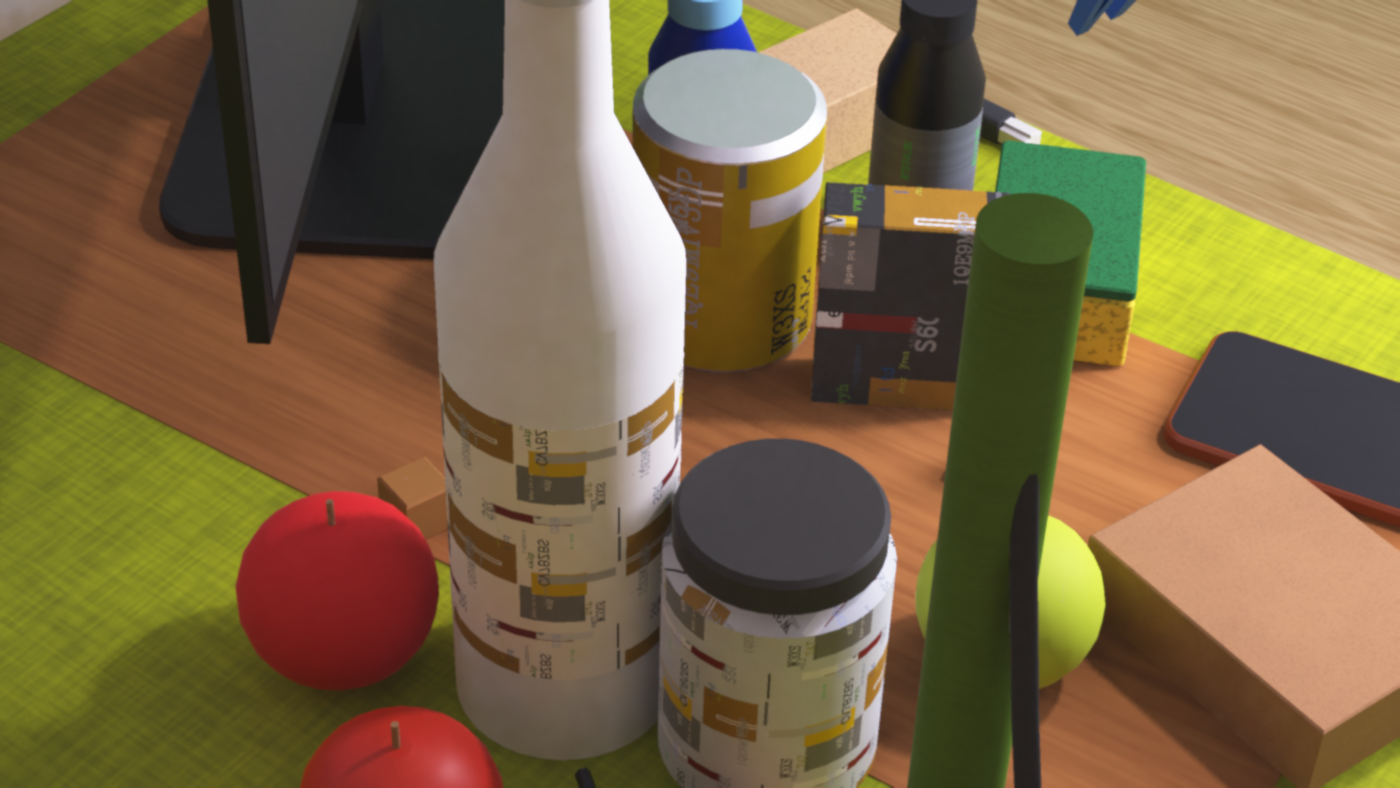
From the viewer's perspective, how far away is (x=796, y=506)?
2.625 ft

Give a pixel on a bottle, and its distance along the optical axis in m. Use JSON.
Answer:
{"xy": [929, 99], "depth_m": 1.018}

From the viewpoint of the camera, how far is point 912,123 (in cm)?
102.6

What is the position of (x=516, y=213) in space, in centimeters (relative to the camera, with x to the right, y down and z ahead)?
(-5.3, -5.2, 73.7)

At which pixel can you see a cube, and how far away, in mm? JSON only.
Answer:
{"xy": [417, 495], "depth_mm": 934}

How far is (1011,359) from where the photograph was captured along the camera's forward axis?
466mm

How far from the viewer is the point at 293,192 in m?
0.906

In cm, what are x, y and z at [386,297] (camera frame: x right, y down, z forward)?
(-12.9, -4.0, 105.2)

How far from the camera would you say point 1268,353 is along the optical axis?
3.369ft

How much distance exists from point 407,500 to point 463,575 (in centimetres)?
10.4

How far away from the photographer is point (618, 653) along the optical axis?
2.757 ft

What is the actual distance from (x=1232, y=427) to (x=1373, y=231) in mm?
1245

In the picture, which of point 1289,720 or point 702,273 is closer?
point 1289,720

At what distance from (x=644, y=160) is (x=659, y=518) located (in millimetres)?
201

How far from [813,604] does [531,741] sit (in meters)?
0.134

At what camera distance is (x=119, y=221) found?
1.086 meters

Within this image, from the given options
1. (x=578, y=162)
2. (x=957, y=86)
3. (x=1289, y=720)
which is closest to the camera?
(x=578, y=162)

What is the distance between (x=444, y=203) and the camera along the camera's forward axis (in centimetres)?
108.5

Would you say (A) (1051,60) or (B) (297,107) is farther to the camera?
(A) (1051,60)
